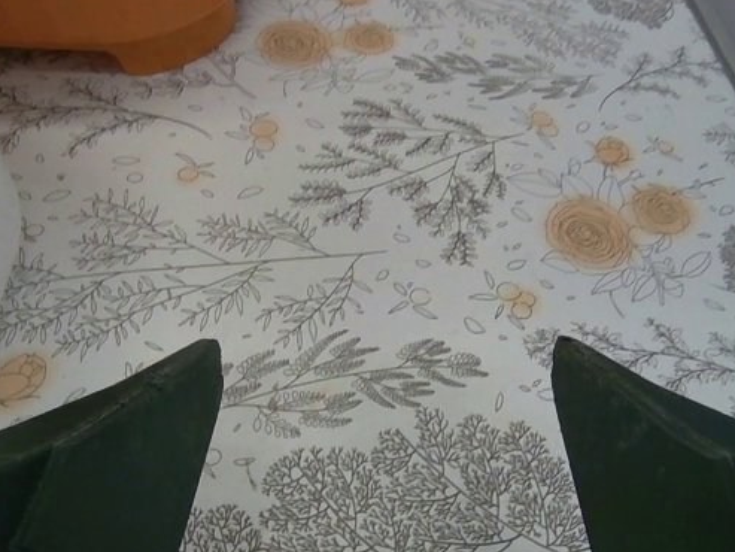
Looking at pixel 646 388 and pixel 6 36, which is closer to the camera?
pixel 646 388

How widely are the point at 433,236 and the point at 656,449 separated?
169mm

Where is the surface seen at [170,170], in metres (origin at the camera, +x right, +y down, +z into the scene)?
(-0.086, -0.046, 0.261)

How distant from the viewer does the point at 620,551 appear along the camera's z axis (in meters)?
0.102

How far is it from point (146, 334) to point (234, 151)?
0.314 feet

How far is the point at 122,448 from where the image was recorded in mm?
97

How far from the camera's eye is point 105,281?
0.229 metres

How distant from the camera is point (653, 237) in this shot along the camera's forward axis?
0.257 meters

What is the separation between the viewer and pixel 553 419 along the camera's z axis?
0.209 m

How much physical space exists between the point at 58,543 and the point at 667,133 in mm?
310

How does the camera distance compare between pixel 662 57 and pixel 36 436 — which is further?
pixel 662 57

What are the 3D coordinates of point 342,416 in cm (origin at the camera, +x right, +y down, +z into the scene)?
(-0.9, 4.9, 20.6)

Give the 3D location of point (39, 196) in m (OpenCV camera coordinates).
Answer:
(-0.137, -0.033, 0.249)

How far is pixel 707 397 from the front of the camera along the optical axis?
8.55 inches

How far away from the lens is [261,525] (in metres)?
0.185

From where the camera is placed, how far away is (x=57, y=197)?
0.817ft

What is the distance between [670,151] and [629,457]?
0.776 ft

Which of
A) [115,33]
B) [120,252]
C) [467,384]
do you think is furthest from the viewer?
[115,33]

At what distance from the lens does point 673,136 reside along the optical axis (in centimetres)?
29.3

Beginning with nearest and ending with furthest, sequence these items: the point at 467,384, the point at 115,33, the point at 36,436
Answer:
the point at 36,436 < the point at 467,384 < the point at 115,33

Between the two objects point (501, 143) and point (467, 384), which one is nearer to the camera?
point (467, 384)

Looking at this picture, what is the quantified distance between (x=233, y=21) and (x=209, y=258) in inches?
5.67

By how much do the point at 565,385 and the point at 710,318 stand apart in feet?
0.459
